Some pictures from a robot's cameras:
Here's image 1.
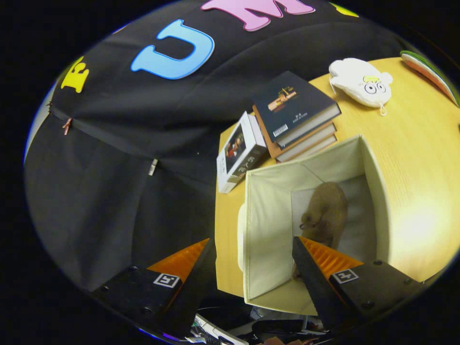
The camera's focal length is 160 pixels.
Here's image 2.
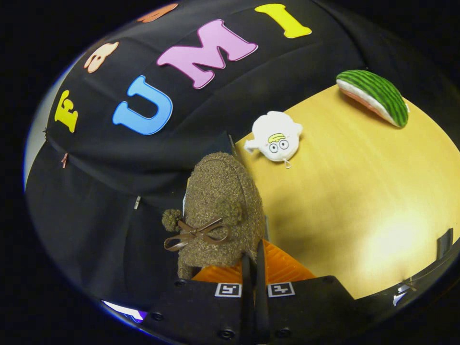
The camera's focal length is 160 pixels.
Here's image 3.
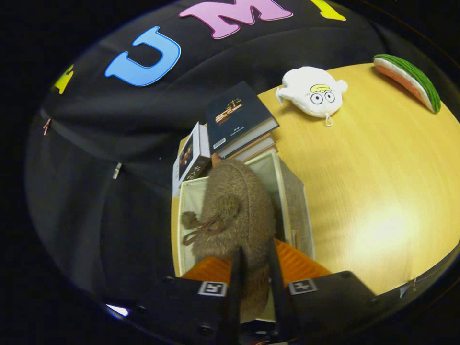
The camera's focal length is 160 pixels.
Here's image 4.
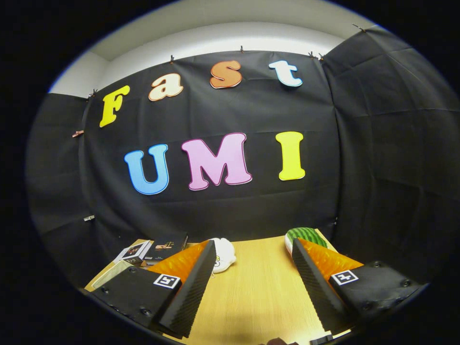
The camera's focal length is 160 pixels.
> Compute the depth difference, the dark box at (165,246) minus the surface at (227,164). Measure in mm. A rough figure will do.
-283 mm.
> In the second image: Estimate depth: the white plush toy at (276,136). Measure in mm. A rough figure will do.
446 mm.
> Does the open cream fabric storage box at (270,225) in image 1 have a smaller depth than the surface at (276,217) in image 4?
Yes.
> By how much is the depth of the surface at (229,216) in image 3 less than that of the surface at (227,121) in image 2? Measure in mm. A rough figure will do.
648 mm.
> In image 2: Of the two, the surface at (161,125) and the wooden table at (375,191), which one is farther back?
The surface at (161,125).
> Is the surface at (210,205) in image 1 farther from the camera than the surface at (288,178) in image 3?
Yes.
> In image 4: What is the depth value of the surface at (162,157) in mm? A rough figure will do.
884 mm.
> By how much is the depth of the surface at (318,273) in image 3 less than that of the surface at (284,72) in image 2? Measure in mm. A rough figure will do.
509 mm.
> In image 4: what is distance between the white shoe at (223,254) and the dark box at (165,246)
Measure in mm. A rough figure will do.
276 mm.
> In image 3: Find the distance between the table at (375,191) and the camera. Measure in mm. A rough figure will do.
212 mm.
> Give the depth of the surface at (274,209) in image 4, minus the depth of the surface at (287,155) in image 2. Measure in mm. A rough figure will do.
464 mm.
